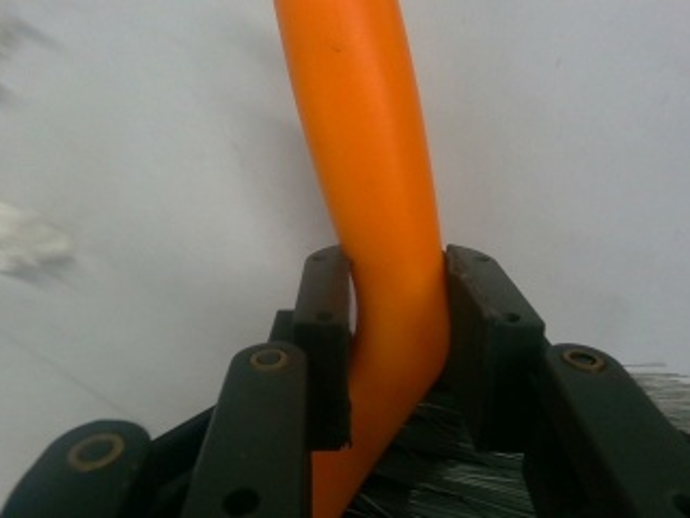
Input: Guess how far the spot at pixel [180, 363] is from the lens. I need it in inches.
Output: 5.5
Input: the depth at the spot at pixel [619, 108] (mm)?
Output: 140
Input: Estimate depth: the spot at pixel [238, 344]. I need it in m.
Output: 0.139
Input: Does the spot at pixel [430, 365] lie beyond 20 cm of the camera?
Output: no
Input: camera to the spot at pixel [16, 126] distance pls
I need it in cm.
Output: 15.7
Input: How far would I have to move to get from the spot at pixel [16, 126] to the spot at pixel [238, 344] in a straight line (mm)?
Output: 106
